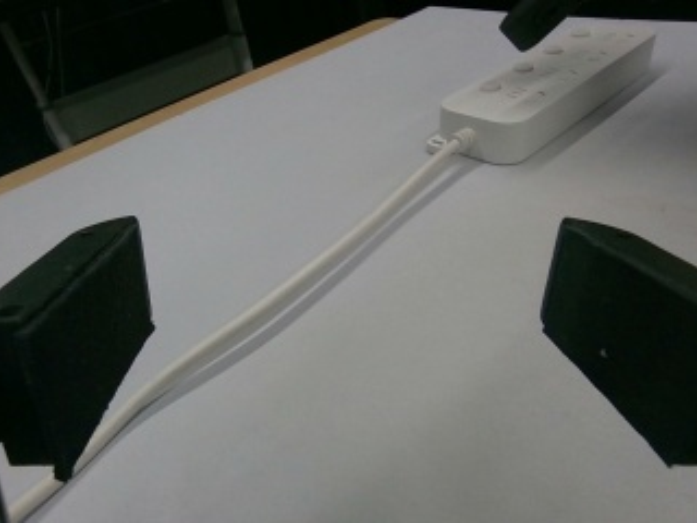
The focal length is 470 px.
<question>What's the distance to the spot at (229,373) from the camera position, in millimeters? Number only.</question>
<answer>219</answer>
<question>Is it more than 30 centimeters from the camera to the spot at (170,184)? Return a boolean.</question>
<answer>True</answer>
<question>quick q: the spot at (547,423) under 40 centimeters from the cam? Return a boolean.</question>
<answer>True</answer>
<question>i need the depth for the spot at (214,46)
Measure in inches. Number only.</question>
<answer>62.8</answer>
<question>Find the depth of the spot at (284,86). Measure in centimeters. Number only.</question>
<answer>52.2</answer>
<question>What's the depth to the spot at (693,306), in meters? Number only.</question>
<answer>0.072</answer>
